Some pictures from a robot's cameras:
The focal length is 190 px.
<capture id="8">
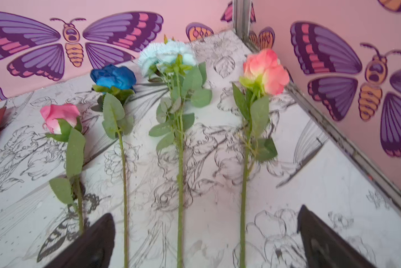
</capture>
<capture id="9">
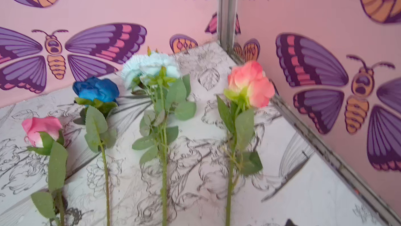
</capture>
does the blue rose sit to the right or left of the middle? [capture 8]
Left.
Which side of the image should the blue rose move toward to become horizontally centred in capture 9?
Right.
